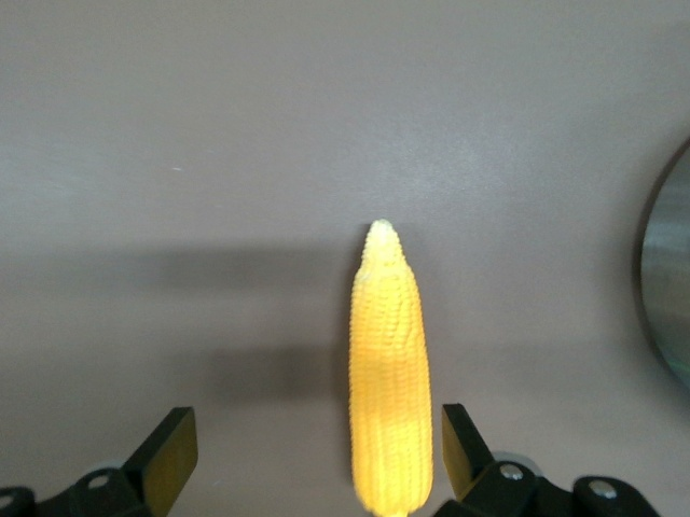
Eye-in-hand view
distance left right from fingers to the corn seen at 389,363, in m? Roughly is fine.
The horizontal offset in the image from the tool tip to the corn seen at 389,363 is 0.03 m right.
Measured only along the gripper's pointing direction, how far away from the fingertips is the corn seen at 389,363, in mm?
The forward offset of the corn seen at 389,363 from the gripper's fingertips along the tool axis is 67 mm.
